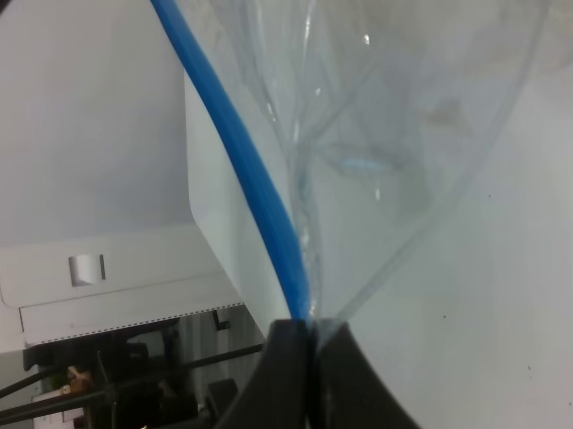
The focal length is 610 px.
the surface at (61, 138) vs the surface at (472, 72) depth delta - 431 mm
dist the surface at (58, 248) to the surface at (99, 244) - 74 mm
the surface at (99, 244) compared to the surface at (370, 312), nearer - The surface at (370, 312)
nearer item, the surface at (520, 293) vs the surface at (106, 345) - The surface at (520, 293)
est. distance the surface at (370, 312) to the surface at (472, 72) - 158 mm
